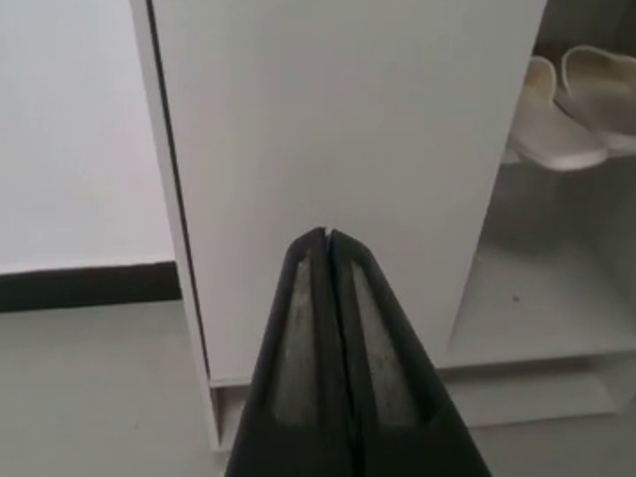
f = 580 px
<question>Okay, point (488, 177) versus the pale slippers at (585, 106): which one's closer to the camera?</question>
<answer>Point (488, 177)</answer>
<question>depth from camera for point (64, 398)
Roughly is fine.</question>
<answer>70 centimeters</answer>
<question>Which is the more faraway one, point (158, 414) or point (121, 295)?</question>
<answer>Point (121, 295)</answer>
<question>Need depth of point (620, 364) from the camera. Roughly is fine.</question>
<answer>70 centimeters</answer>
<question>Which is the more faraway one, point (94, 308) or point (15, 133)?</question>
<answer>Point (94, 308)</answer>
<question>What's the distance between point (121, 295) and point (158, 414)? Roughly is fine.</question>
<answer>20 centimeters</answer>
